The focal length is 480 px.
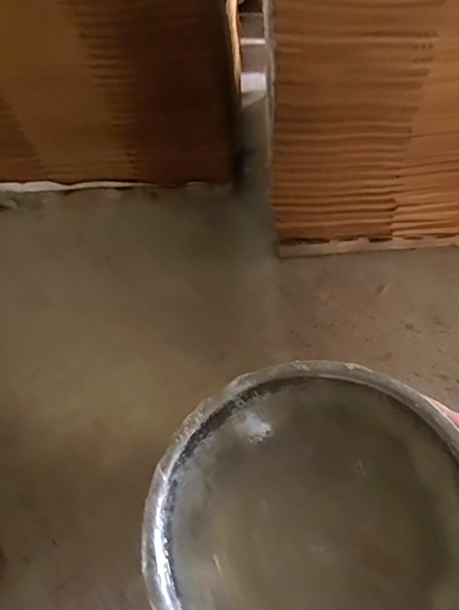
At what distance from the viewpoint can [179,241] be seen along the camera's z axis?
2.124 m

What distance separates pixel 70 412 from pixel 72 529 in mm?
371

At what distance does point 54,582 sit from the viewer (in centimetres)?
123.0

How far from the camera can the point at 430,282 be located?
1683 millimetres

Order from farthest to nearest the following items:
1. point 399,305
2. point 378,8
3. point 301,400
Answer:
point 399,305 → point 378,8 → point 301,400

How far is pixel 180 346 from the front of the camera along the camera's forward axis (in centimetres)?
166.1

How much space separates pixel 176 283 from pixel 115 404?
2.230 feet

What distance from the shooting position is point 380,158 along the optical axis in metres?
1.461

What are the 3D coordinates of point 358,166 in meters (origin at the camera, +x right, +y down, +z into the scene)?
(0.401, -0.425, 1.482)

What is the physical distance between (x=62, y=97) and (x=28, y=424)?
3.826 ft

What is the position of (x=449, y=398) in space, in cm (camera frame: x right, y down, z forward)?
(66.5, 28.3, 137.3)

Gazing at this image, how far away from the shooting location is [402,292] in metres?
1.665

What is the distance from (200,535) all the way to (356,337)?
4.438 feet

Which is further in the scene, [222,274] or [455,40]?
[222,274]

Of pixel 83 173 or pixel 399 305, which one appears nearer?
pixel 399 305

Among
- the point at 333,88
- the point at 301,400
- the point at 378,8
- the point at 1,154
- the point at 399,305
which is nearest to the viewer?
the point at 301,400

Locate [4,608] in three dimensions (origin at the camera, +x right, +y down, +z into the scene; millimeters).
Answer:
(-565, 768, 1188)

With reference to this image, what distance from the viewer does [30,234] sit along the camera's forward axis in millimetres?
2115

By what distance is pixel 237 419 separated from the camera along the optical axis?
1.147ft

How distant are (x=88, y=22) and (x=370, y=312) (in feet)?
4.285

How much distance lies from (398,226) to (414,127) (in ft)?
1.208

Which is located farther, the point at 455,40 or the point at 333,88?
the point at 333,88

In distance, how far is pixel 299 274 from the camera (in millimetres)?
1756
